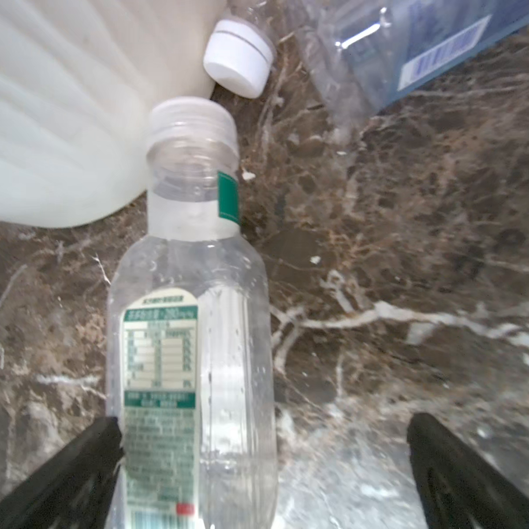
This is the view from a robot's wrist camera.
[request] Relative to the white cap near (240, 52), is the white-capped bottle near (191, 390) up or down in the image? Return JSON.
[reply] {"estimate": "down"}
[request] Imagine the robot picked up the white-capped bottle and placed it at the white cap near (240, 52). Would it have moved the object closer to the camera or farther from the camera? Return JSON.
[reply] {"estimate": "farther"}
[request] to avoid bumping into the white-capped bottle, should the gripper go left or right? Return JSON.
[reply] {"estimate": "right"}
